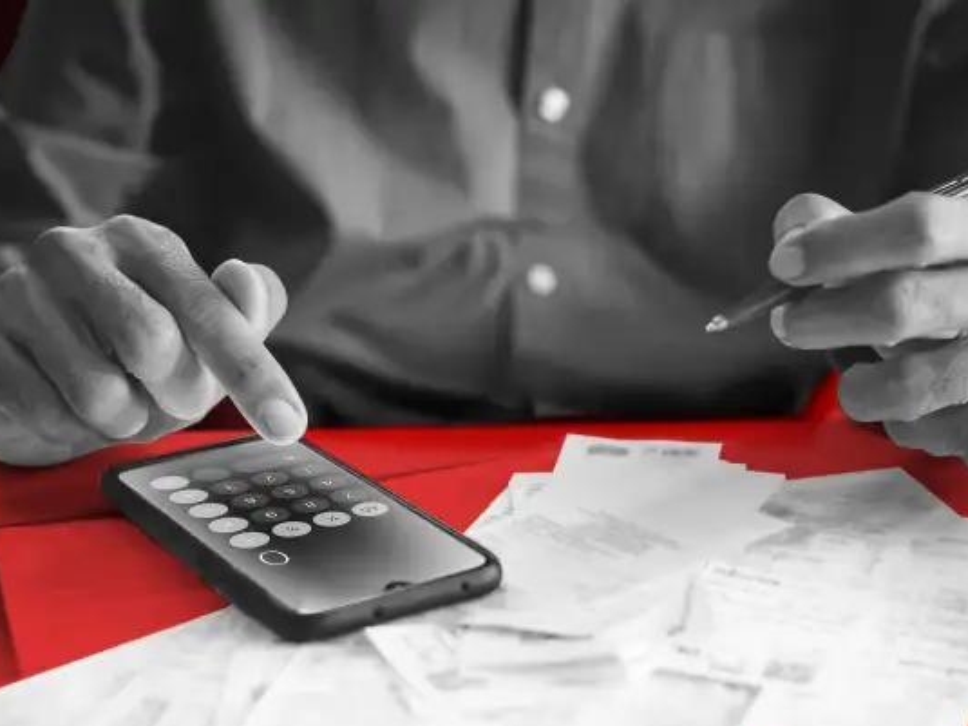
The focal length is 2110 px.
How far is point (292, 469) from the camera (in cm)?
80.9
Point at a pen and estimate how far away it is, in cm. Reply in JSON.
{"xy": [791, 296], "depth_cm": 79.2}
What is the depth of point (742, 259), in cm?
104.2
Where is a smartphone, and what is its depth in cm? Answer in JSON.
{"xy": [301, 538], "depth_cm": 75.0}
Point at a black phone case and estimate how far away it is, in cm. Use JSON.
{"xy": [261, 596], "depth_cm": 71.2}
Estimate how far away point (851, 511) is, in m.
0.81
